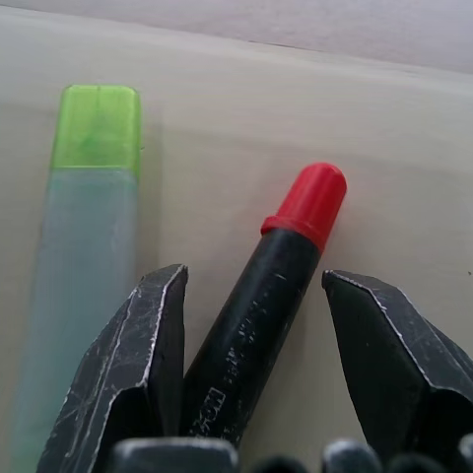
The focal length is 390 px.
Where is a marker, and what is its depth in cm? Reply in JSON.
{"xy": [230, 370], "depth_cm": 9.4}
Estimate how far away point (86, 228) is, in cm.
10.5
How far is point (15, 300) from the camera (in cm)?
10.8
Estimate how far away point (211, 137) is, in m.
0.135
